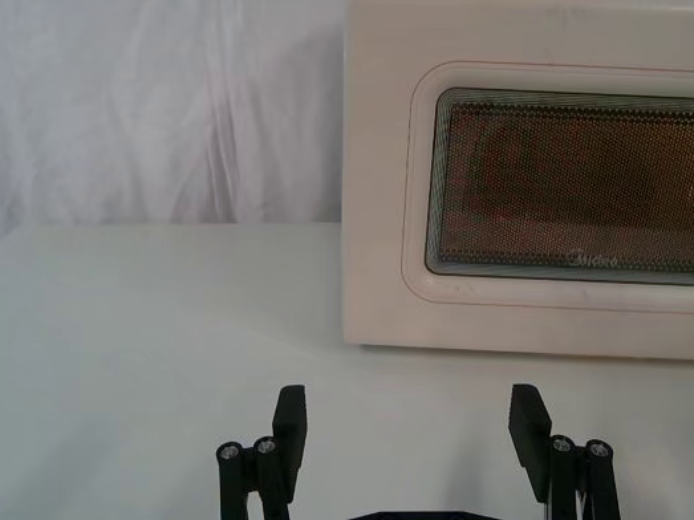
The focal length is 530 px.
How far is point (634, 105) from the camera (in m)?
0.317
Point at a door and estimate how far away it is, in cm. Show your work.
Location: (381, 169)
Edge pixels: (565, 354), (579, 1)
Size in pixels = sqrt((579 - 565)^2 + (354 - 1)^2) = 353 px
True size ≈ 24.0 cm
Distance = focal length * true size / size in pixels = 530 * 24.0 / 353 = 36.0 cm
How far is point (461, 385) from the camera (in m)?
0.368
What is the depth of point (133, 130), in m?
0.632
